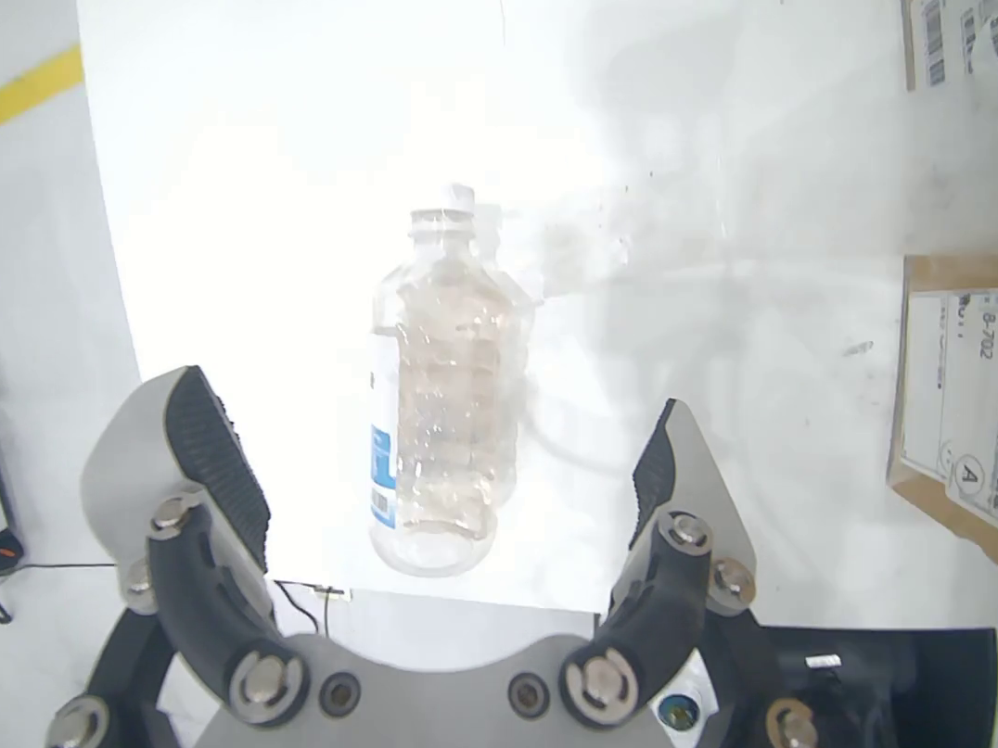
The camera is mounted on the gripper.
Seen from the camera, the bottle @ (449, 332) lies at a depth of 25 centimetres.
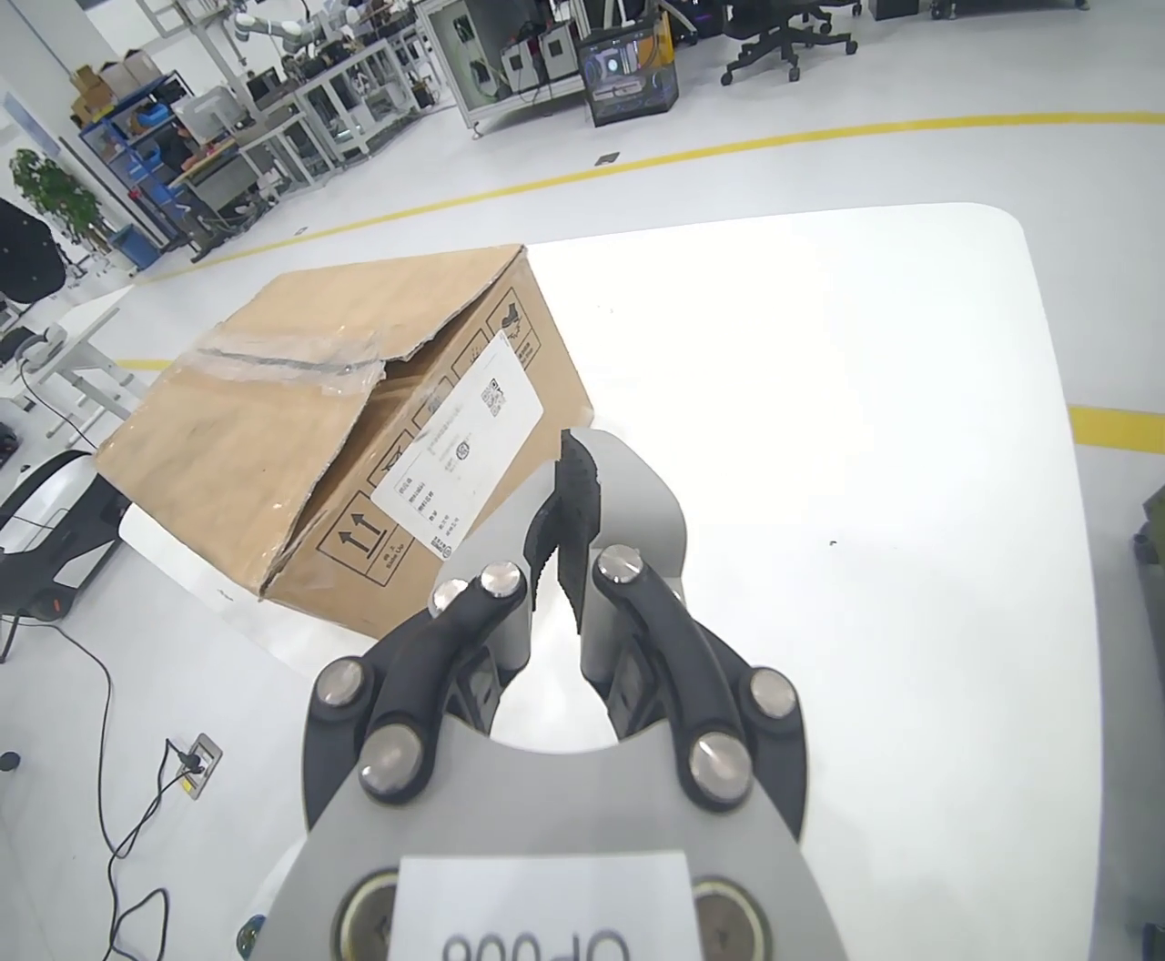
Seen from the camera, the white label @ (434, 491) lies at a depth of 25 centimetres.
